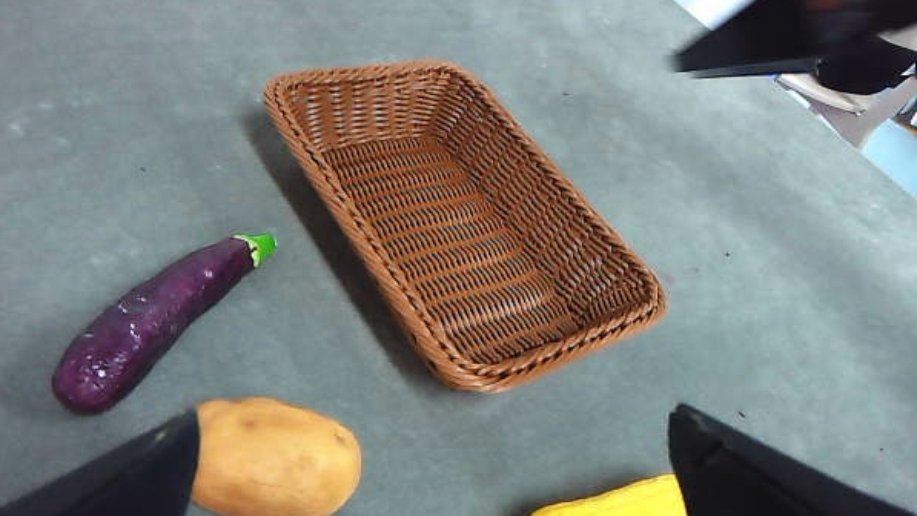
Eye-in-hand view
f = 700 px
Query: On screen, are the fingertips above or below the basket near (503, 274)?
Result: In the picture, the fingertips are below the basket near (503, 274).
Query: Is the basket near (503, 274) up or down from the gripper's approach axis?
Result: For pointing at the basket near (503, 274), the required vertical shift in the tool frame is down.
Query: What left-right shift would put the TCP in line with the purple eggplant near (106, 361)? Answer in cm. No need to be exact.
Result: For the purple eggplant near (106, 361): 17 centimetres to the left.
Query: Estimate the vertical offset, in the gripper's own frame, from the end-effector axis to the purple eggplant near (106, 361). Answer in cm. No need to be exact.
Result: For the arm to point straight at the purple eggplant near (106, 361), its up/down shift in gripper coordinates is 9 centimetres down.
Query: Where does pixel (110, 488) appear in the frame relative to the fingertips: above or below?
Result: Pixel (110, 488) appears below the fingertips in the frame.
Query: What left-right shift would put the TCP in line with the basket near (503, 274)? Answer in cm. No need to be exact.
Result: For the basket near (503, 274): 5 centimetres to the right.
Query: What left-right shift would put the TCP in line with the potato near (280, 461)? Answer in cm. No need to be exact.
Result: For the potato near (280, 461): 8 centimetres to the left.
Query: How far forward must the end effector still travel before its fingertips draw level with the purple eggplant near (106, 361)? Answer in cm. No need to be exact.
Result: 21 centimetres from the fingertips.
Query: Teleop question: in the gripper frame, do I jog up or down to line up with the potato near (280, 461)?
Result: In the tool frame, the vertical direction toward the potato near (280, 461) is down.
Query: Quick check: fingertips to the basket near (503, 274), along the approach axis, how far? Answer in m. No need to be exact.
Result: 0.39 metres in the pointing direction.
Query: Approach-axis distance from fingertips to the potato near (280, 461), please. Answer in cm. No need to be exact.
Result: 17 centimetres in the pointing direction.
